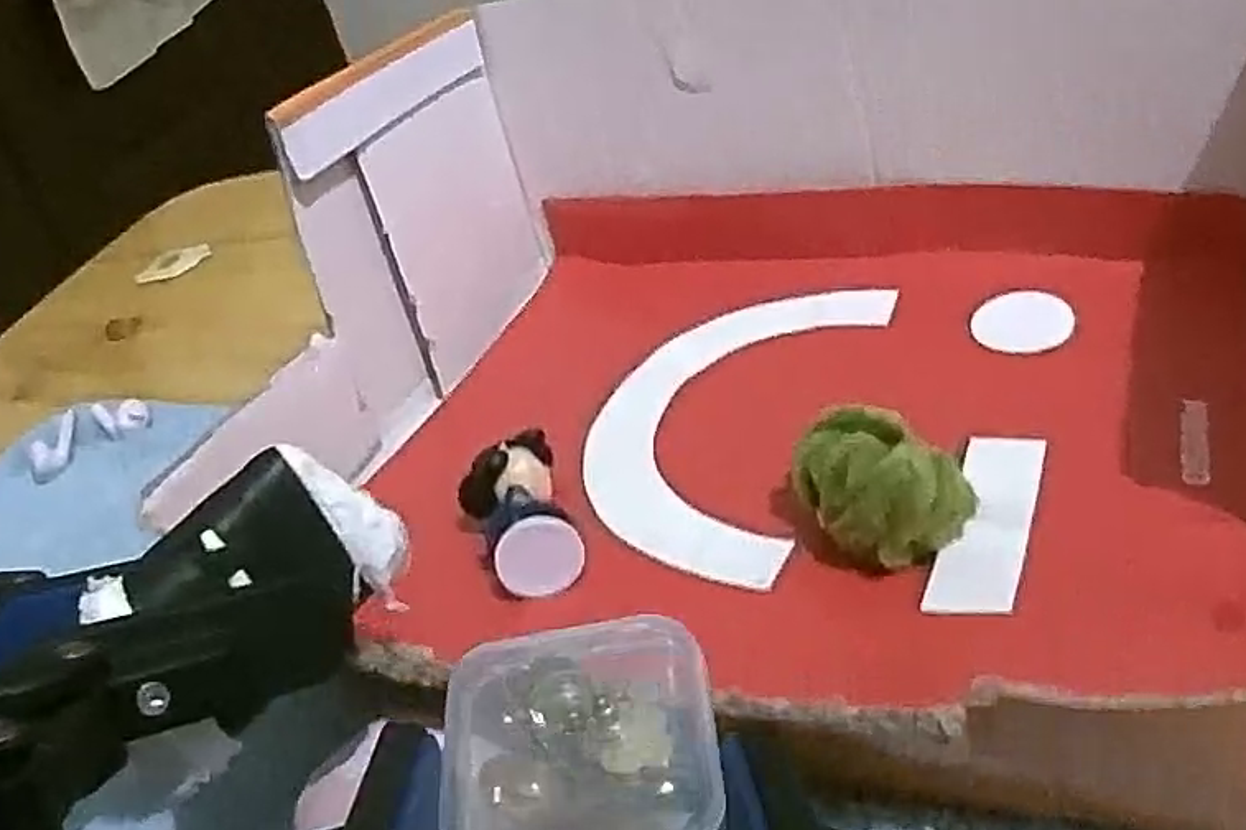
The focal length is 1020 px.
If the figurine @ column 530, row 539 is nudged a bit to the left in the camera view, does the horizontal gap between it and the green plush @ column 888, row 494 shrink?
no
To line the figurine up vertically with the green plush in the picture, must the figurine slide to the right?
yes
